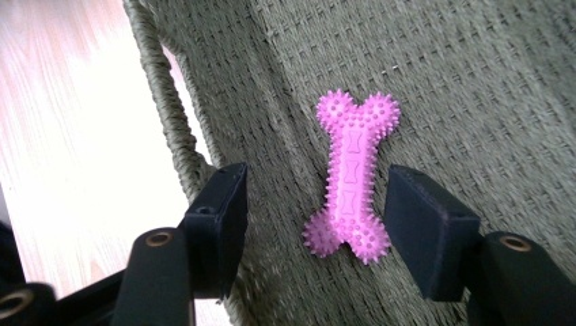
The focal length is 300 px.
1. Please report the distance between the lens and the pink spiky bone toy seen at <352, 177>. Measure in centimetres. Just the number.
19.7
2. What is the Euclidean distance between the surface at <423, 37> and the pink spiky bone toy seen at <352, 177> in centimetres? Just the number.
13.0
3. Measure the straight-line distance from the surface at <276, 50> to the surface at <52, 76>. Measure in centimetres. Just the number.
23.0
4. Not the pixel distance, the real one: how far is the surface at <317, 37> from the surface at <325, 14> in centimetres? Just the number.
2.2
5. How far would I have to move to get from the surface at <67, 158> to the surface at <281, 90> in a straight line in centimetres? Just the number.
21.4
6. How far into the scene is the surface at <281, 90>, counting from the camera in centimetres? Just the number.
24.4
